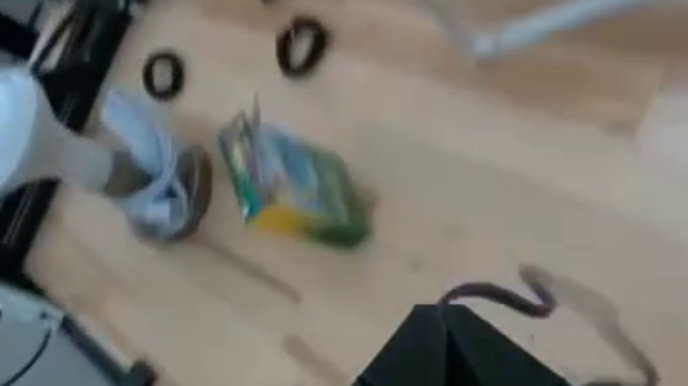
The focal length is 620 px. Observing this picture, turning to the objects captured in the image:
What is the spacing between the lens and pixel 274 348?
0.459 meters

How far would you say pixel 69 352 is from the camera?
2.125ft

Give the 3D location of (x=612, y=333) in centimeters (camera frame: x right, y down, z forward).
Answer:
(14.7, 7.7, 32.6)

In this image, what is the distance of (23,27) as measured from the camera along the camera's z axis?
150.8 centimetres

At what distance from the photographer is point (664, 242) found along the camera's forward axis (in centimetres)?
32.5

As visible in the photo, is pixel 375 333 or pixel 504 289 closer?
pixel 504 289

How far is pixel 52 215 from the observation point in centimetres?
68.7

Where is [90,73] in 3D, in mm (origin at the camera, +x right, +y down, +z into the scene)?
(-272, -128, 689)

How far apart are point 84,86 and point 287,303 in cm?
38.2

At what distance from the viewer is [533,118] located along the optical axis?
0.390m

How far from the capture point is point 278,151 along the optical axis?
1.313 ft

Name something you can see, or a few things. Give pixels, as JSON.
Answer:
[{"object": "tan band", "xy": [597, 314]}]

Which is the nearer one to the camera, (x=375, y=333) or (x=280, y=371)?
(x=375, y=333)

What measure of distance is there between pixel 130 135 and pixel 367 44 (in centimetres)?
20.8

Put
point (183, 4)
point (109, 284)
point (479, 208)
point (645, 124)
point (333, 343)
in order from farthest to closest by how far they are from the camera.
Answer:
point (183, 4) > point (109, 284) > point (333, 343) > point (479, 208) > point (645, 124)

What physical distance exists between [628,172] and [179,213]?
13.58 inches

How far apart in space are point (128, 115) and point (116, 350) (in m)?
0.211

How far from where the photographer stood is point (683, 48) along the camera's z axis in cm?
34.8
